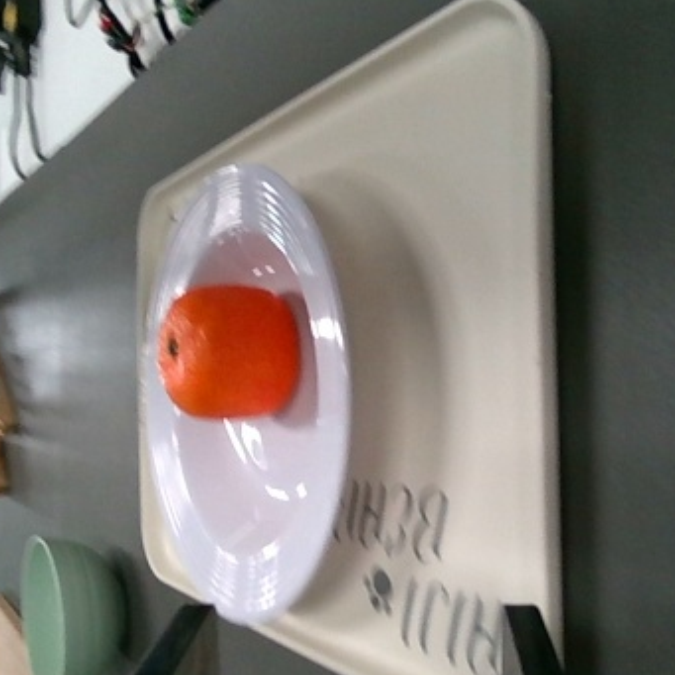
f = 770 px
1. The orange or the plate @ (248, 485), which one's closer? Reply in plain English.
Of the orange and the plate @ (248, 485), the one nearer the lens is the orange.
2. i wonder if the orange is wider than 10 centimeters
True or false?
False
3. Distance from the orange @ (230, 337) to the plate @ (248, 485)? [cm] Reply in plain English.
The straight-line distance between the plate @ (248, 485) and the orange @ (230, 337) is 10.8 centimeters.
